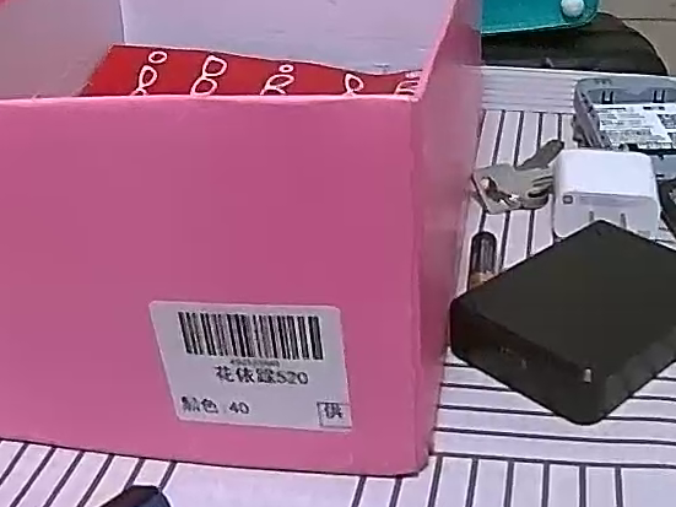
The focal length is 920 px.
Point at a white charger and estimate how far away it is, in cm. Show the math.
Location: (599, 185)
Edge pixels: (552, 192), (656, 191)
Size in pixels = √((656 − 552)² + (192 − 191)²) = 104 px
True size ≈ 4.2 cm
Depth = focal length × true size ÷ size in pixels = 920 × 4.2 ÷ 104 = 37.2 cm
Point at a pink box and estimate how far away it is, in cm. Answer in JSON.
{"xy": [223, 280], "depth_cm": 21.9}
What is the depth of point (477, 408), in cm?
28.0
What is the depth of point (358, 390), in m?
0.234
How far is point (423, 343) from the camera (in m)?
0.237
